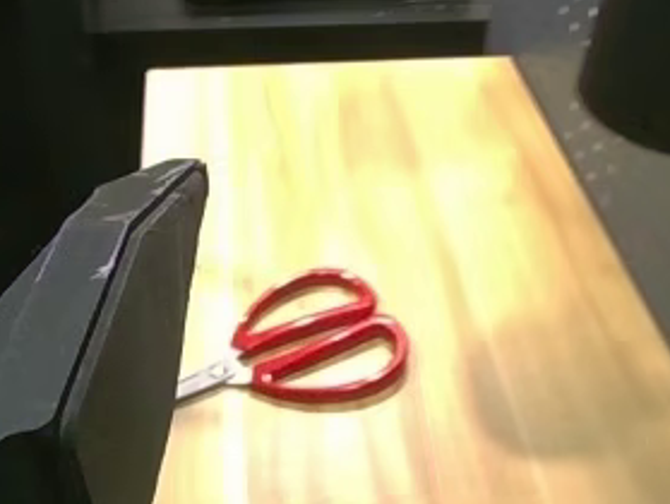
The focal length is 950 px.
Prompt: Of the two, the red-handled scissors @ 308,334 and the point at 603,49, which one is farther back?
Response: red-handled scissors @ 308,334

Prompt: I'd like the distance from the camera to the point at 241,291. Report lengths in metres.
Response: 0.548

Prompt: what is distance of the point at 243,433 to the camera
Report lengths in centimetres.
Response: 47.5

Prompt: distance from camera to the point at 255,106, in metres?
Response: 0.692

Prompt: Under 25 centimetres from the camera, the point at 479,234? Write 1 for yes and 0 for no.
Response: 0

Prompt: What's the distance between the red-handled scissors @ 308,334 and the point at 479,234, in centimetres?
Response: 13.7

